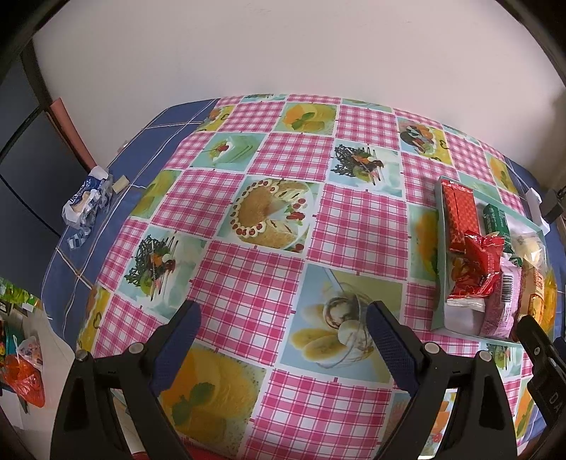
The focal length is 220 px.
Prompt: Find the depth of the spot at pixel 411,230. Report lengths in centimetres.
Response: 25.2 centimetres.

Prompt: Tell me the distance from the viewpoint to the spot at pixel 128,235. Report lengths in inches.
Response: 11.7 inches.

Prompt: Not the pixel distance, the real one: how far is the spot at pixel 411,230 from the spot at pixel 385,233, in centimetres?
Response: 4.1 centimetres.

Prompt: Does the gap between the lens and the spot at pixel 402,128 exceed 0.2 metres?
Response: Yes.

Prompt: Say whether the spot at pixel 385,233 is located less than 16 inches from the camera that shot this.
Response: Yes.

